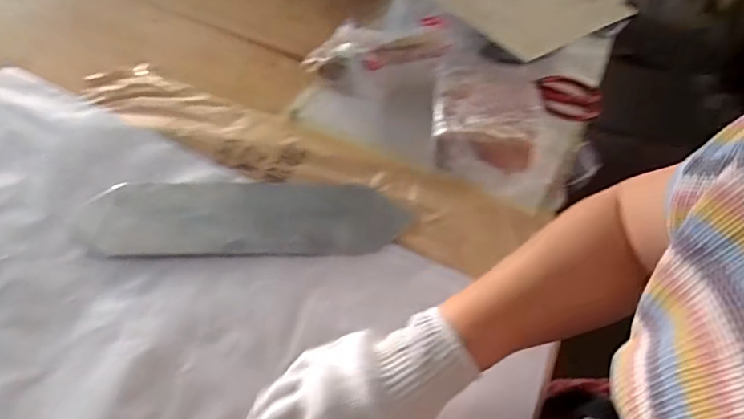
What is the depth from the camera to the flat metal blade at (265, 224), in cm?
53.1
